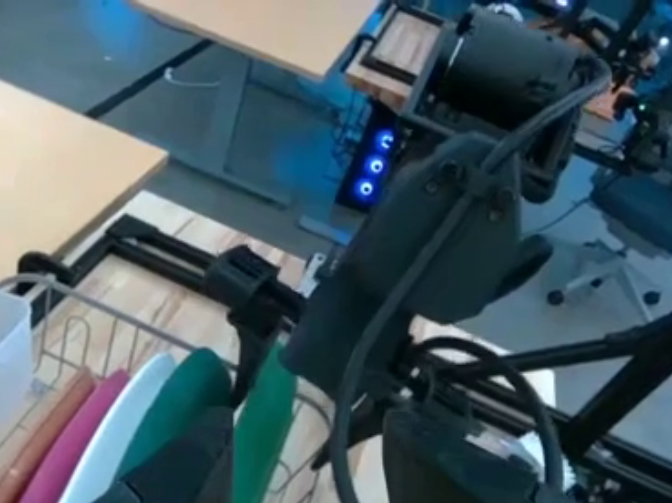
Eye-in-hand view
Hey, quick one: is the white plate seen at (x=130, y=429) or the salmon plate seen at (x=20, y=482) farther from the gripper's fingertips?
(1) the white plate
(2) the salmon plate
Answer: 2
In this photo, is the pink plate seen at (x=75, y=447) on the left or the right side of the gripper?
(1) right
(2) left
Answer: 2
